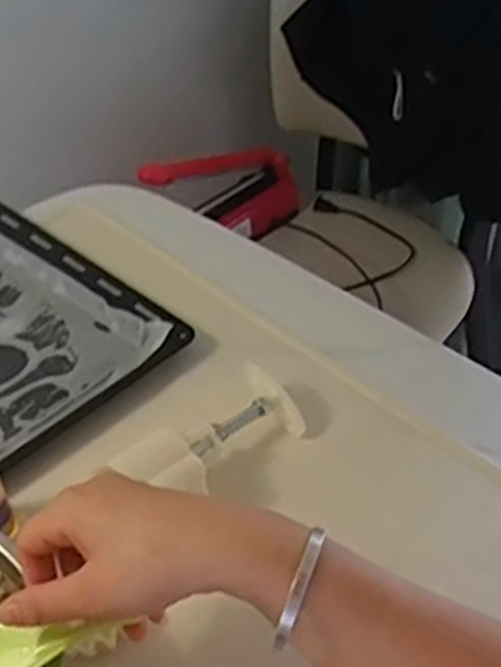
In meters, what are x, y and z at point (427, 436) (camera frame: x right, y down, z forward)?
(0.125, 0.073, 0.579)

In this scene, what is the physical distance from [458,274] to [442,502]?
2.428 ft

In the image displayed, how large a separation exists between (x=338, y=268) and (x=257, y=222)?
237 mm

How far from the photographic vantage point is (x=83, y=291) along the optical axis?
70.9 cm

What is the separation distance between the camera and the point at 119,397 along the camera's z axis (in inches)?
26.05

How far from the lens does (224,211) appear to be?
1.31 meters

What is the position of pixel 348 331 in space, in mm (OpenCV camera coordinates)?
(79, -1, 671)

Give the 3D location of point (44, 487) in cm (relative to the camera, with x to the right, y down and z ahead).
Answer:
(-15.7, 11.7, 61.9)

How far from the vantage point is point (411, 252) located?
121.7 cm

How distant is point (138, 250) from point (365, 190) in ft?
2.23

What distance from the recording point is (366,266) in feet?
3.70

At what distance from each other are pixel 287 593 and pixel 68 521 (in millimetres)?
111

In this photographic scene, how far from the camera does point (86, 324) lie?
69.7cm

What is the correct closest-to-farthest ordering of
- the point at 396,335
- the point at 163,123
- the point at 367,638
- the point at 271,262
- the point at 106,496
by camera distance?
1. the point at 367,638
2. the point at 106,496
3. the point at 396,335
4. the point at 271,262
5. the point at 163,123

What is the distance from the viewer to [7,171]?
4.168 ft

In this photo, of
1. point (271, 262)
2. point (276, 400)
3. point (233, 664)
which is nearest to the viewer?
point (233, 664)

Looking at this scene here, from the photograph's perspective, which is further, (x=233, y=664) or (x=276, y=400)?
(x=276, y=400)

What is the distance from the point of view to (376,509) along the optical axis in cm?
54.0

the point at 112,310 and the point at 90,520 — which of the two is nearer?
the point at 90,520

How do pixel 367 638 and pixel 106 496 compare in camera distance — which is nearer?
pixel 367 638

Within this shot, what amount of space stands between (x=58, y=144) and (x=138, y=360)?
0.68 meters

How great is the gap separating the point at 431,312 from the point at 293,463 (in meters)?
0.69

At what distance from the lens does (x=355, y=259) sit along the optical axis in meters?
1.14
